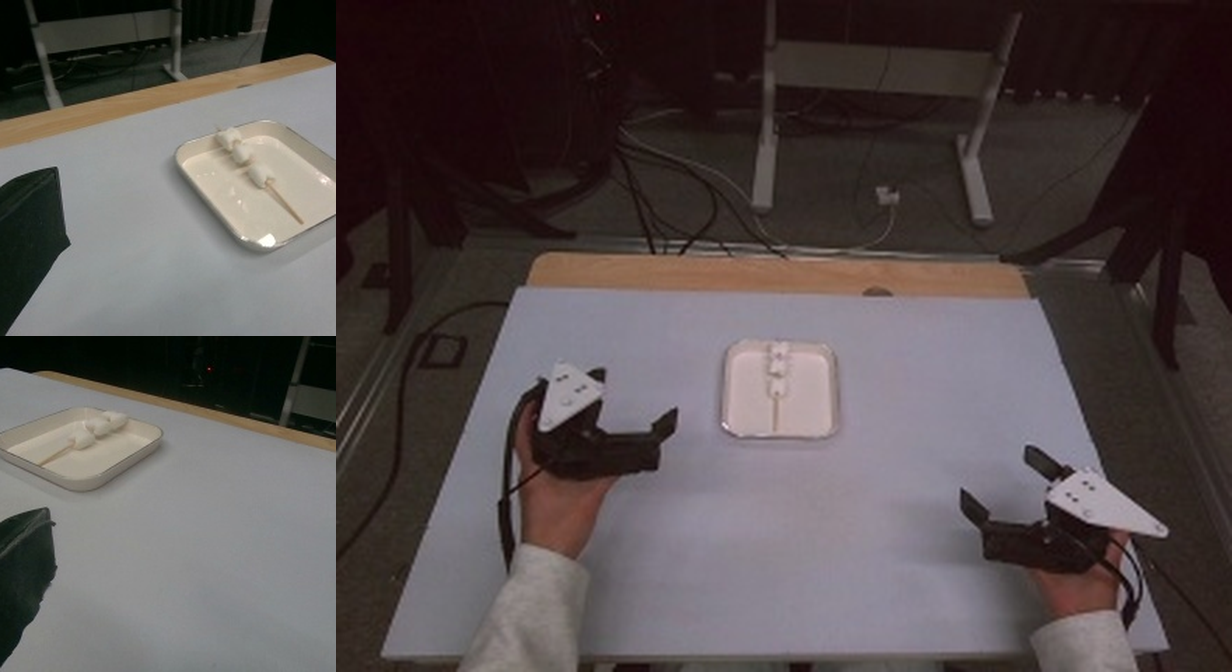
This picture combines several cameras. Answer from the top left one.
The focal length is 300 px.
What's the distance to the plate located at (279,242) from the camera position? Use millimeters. 236
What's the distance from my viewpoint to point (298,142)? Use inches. 13.4
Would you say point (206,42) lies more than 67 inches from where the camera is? Yes.
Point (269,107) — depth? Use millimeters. 428
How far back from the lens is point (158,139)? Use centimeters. 36.8
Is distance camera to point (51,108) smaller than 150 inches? Yes.
